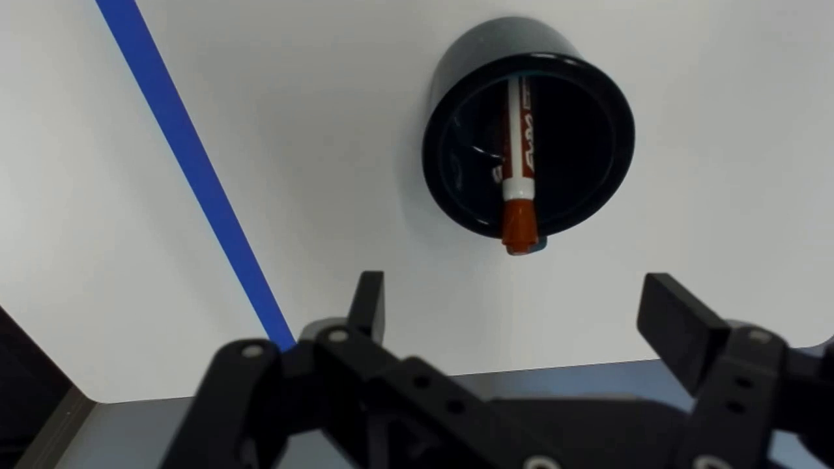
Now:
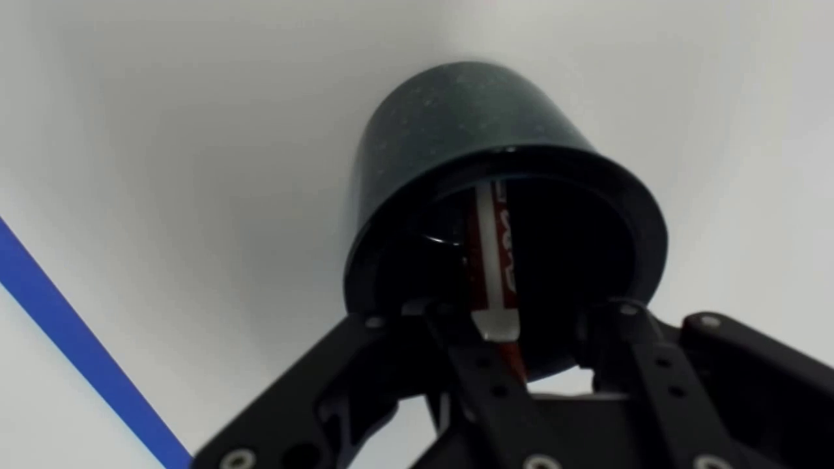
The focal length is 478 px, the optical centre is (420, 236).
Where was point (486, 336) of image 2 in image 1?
[510, 196]
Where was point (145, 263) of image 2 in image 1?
[279, 167]
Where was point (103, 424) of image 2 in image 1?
[234, 299]
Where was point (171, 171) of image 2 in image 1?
[304, 97]
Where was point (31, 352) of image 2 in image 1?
[196, 234]
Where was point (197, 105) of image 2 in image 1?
[326, 49]
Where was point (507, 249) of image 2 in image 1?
[528, 139]
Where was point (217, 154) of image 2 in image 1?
[335, 85]
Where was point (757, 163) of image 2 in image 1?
[742, 100]
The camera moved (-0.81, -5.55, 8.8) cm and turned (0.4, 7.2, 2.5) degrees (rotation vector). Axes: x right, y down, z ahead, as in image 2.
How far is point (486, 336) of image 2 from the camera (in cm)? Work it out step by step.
In image 1: (510, 196)
Lens distortion: small
Corrected for the turn = (510, 196) rotated by (-0.4, -7.2, -2.5) degrees = (447, 197)
Disparity in y = 197 - 336 = -139 px
Pixels from centre = 197 - 236 = -39 px
Depth = (focal length * move down - pixels from centre * move ahead) / disparity = (478 * (-5.55) - (-39) * 8.8) / (-139) = (-2652.9 - (-343.2)) / (-139) = -2309.7 / (-139) = 16.6 cm
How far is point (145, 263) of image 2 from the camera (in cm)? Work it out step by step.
In image 1: (279, 167)
Lens distortion: small
Corrected for the turn = (279, 167) rotated by (-0.4, -7.2, -2.5) degrees = (208, 175)
Disparity in y = 175 - 263 = -88 px
Pixels from centre = 175 - 236 = -61 px
Depth = (focal length * move down - pixels from centre * move ahead) / disparity = (478 * (-5.55) - (-61) * 8.8) / (-88) = (-2652.9 - (-536.8)) / (-88) = -2116.1 / (-88) = 24.0 cm
